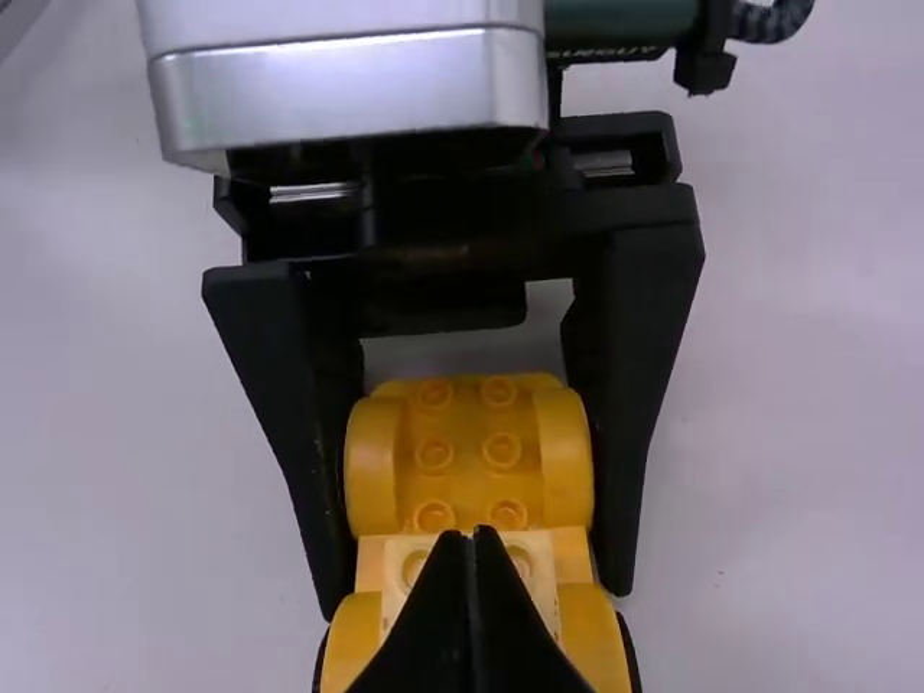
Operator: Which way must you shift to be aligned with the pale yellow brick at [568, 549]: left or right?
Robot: It's right for the pale yellow brick at [568, 549].
